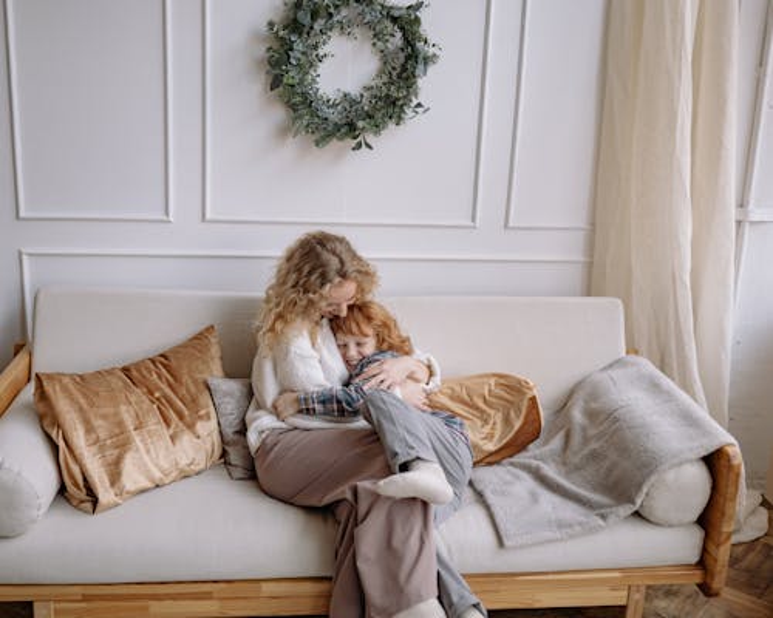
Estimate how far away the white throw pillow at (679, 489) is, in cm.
208.6
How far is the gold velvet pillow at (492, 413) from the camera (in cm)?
241.2
